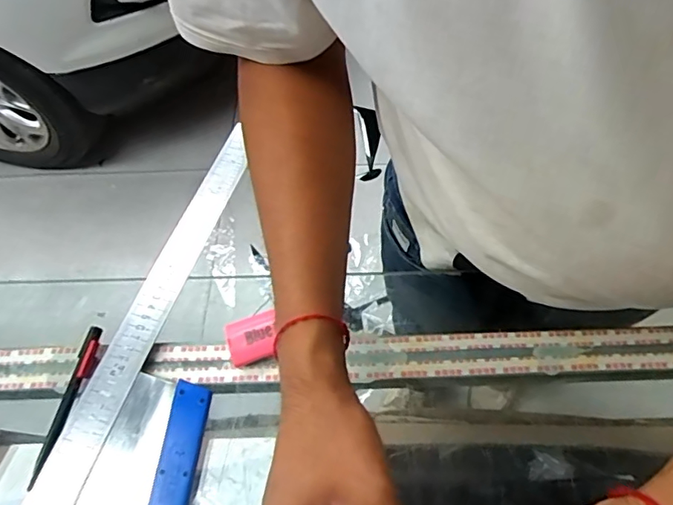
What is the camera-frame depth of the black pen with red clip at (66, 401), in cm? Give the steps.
Opposite edges: (94, 326), (30, 490)
Physical size across the line of sight ≈ 14.9 cm
Size in the image = √((94 - 30)² + (490 - 326)²) = 176 px
Focal length ≈ 510 px
Depth = focal length · physical size / size in the image = 510 · 14.9 / 176 = 43.2 cm
